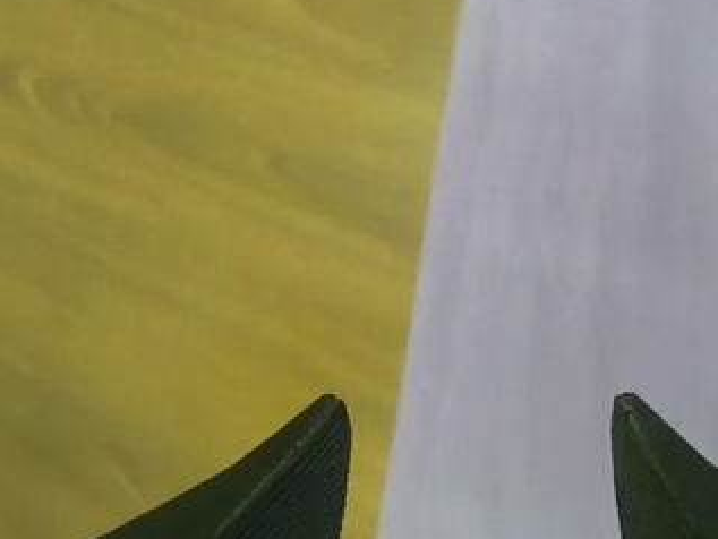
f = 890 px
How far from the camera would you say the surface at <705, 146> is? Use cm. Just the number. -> 25.4
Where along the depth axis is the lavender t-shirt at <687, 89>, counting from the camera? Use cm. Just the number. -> 25.8
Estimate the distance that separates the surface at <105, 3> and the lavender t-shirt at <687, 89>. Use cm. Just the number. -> 26.8
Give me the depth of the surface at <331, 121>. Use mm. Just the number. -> 341
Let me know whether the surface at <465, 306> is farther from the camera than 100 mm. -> yes
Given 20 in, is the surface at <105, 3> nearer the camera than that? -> yes
